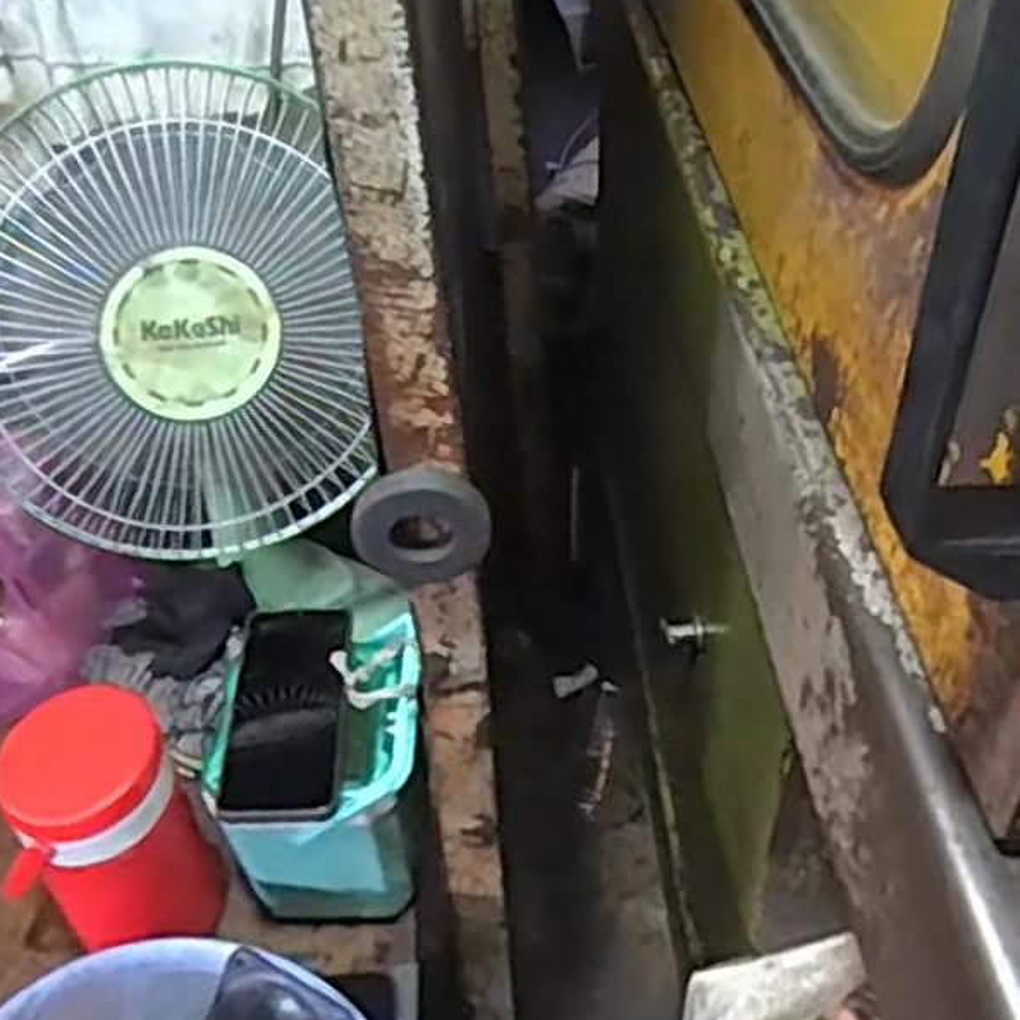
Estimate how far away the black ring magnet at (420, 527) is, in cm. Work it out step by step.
Opposite edges: (349, 527), (491, 527)
Actual size ≈ 7.1 cm
Apparent size = 491 - 349 = 142 px
Focal length ≈ 1150 px
Depth = focal length · actual size / apparent size = 1150 · 7.1 / 142 = 57.5 cm
